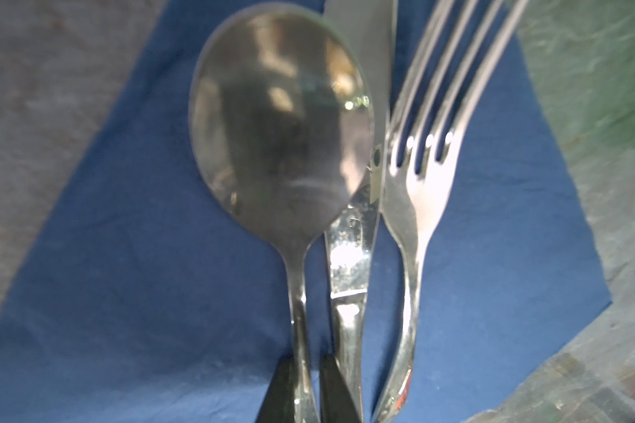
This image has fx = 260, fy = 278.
- Based on the image, should the gripper go left or right to retreat from the silver fork at (416,193)?
- left
- In the frame, is the knife at (364,20) right or left of the jaws?
- right
- To get the knife at (364,20) onto the silver fork at (416,193), is the required image direction down or up?
- down
